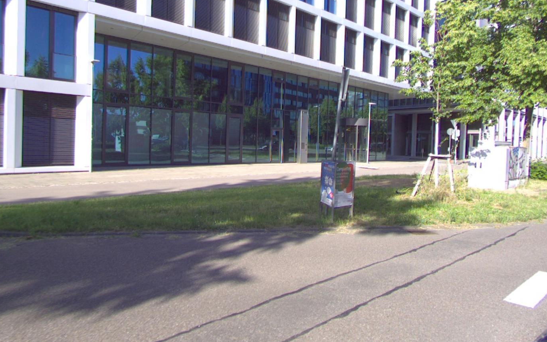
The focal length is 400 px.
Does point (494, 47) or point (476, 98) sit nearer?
point (494, 47)

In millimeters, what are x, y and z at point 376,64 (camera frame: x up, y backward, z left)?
(8425, -33104, -8330)

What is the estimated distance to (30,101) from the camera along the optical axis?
1450 cm

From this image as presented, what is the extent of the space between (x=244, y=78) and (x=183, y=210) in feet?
59.6

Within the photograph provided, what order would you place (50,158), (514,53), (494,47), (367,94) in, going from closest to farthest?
1. (50,158)
2. (514,53)
3. (494,47)
4. (367,94)

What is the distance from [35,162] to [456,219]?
14614 millimetres

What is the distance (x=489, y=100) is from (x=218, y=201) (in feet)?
52.7

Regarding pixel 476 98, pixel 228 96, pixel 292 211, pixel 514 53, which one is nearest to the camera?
pixel 292 211

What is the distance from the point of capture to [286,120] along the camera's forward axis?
97.6ft

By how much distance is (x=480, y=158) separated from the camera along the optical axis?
14.7 metres

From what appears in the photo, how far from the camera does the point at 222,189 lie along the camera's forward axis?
13054 mm

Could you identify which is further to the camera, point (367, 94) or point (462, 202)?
point (367, 94)

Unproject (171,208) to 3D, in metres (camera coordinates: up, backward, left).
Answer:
(-0.84, -8.94, 2.34)

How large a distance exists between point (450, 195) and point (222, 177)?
30.3ft

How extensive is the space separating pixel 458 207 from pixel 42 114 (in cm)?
1470

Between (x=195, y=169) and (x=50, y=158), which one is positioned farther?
(x=195, y=169)

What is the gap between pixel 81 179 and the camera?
14.1 m

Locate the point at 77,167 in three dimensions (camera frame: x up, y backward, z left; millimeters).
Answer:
(131, -15902, 8244)

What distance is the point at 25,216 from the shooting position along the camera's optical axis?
7.25 m

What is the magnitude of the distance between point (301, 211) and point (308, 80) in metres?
22.4

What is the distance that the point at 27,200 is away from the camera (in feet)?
32.1

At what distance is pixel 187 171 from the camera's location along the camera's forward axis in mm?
18925

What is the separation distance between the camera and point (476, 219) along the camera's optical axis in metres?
8.60
